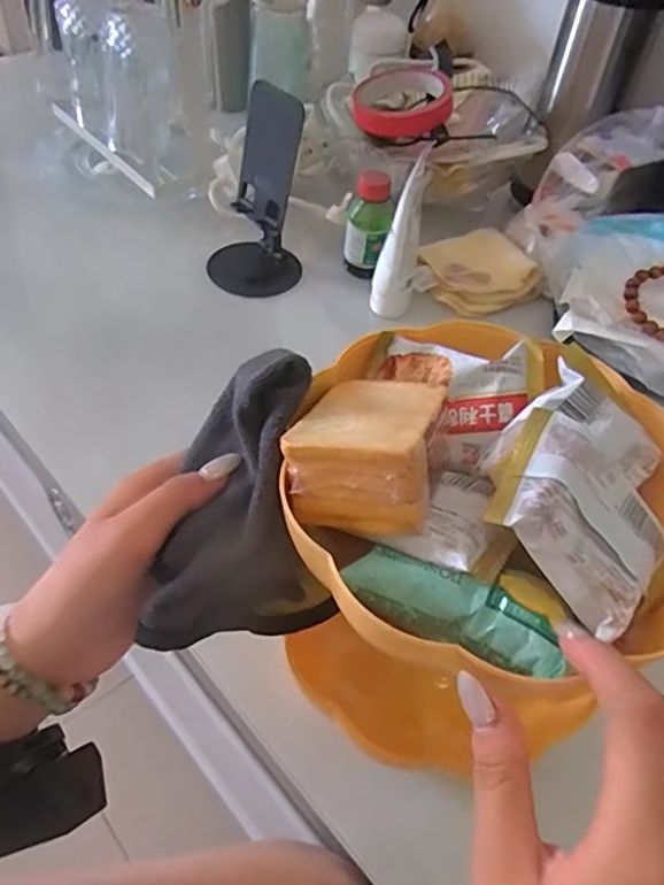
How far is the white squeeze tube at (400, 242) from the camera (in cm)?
57.1
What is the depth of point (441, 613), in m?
0.247
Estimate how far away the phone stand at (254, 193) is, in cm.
60.4
